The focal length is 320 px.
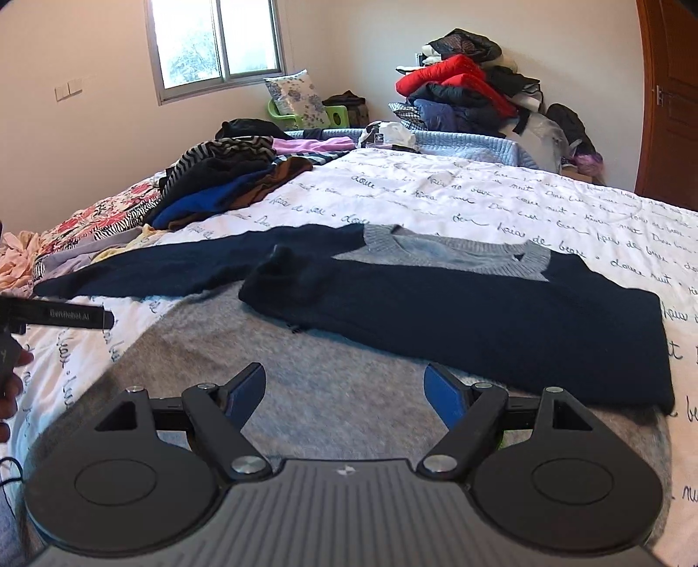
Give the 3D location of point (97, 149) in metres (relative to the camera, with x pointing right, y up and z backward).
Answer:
(-1.441, 0.824, -1.351)

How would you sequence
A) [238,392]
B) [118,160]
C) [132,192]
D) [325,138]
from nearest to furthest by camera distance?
[238,392], [132,192], [325,138], [118,160]

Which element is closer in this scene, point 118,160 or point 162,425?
point 162,425

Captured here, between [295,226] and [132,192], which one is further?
[132,192]

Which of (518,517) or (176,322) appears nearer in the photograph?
(518,517)

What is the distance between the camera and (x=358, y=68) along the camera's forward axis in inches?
93.72

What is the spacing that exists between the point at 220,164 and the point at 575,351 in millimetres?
597

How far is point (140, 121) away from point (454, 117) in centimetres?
183.7

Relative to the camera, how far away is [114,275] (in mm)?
393

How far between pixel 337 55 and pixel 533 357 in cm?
310.3

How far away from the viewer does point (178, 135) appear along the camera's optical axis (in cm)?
173.9

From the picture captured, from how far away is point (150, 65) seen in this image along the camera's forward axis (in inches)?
54.80

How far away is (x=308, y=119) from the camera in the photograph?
210.8cm

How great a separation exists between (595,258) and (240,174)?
59.0 centimetres

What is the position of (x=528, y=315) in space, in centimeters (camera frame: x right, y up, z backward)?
(14.4, -1.9, -22.8)

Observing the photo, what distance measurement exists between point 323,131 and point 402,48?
161.7cm

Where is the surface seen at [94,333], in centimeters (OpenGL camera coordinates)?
(-28.9, -4.8, -29.0)

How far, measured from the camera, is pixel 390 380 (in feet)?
0.69

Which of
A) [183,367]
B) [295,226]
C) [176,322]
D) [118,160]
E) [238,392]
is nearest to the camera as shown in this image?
[238,392]

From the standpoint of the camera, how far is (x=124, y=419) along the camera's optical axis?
71 mm

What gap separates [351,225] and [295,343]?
18.8 centimetres

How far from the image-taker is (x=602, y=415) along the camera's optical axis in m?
0.15

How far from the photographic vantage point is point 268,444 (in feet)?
0.58
